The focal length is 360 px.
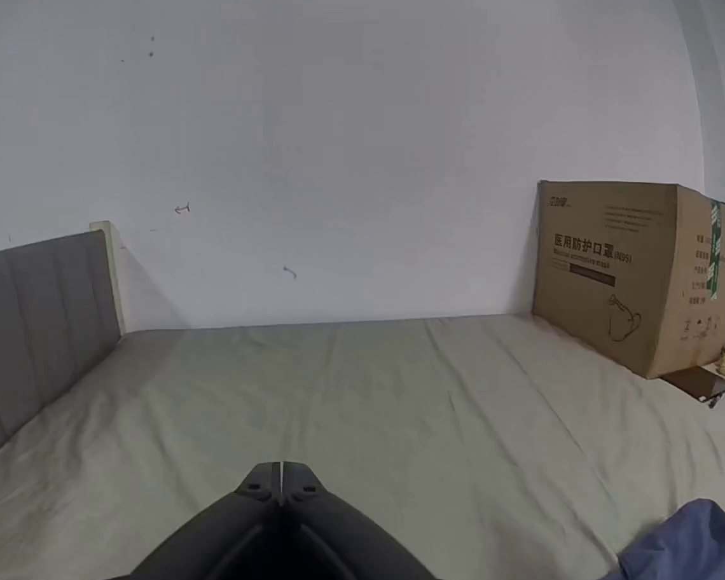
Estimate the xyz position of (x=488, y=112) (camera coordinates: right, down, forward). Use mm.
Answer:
(468, -618, 1153)

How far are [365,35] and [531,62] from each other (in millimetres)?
645

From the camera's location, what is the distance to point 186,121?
3.152ft

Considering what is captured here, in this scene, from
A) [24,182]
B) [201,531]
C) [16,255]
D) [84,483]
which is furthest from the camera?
[24,182]

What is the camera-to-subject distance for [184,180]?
3.291ft

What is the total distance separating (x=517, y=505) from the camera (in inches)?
16.31

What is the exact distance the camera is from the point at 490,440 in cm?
56.6

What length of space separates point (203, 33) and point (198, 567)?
130.8 cm

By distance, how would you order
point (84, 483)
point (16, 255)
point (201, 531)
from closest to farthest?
point (201, 531), point (84, 483), point (16, 255)

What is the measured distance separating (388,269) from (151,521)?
1.00 meters

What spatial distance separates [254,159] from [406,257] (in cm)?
58.5

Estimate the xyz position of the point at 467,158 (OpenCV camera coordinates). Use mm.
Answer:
(374, -445, 1179)

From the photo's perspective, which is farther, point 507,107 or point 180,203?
point 507,107

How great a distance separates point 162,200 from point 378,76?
0.80 m

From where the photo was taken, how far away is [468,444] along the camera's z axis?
1.825 feet

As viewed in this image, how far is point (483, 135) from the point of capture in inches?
46.03

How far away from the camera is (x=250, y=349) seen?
92.8 cm

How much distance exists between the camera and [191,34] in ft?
2.92

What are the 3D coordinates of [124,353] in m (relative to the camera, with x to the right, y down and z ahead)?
(-0.667, 0.178, 0.859)

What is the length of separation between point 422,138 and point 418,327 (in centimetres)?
61.1

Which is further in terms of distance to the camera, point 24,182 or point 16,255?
point 24,182

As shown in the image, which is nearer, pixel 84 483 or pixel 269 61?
pixel 84 483

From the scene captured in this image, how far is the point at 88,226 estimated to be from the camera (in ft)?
3.11
